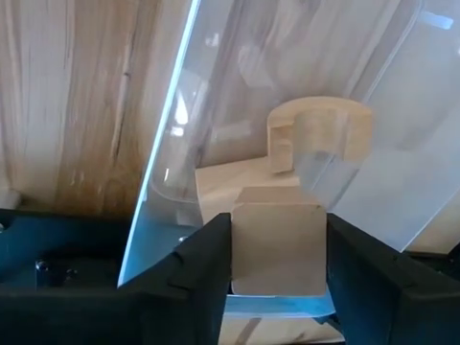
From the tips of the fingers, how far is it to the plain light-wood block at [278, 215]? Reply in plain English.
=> The fingertips are 15 mm from the plain light-wood block at [278, 215].
